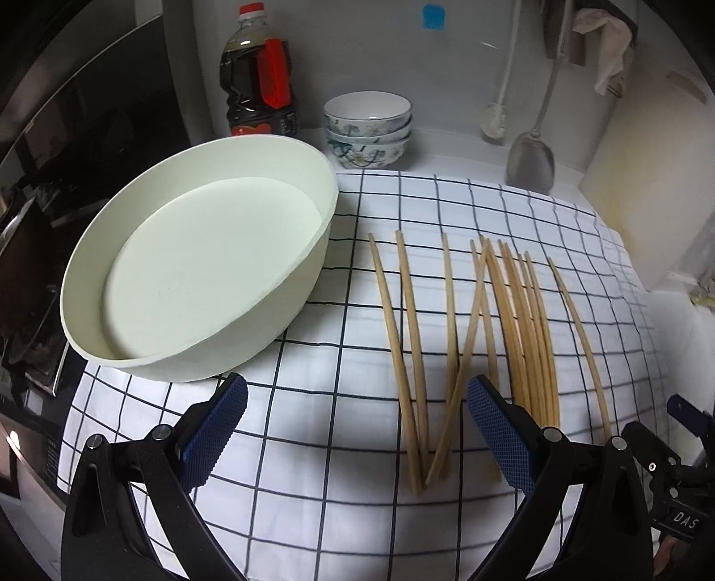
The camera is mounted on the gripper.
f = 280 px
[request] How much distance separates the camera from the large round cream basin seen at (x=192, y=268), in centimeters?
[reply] About 22.3 centimeters
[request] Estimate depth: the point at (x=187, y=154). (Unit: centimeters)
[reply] About 26.3 centimeters
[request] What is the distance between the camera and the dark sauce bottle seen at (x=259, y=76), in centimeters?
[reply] About 23.8 centimeters
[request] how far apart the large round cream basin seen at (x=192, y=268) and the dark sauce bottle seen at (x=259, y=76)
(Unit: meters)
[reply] About 0.247 meters
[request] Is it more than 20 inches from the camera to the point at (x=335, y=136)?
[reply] No
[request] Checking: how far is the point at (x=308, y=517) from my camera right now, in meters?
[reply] About 0.137 meters
